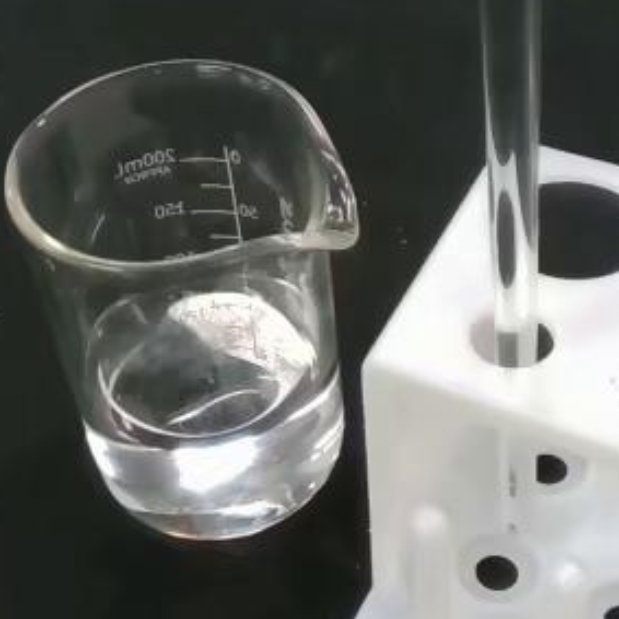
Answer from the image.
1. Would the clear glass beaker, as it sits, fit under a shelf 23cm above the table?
yes
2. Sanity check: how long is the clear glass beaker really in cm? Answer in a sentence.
The estimate for the length of the clear glass beaker is 11.3cm.
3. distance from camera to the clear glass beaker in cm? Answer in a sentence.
The clear glass beaker lies at roughly 32.9cm from the camera.
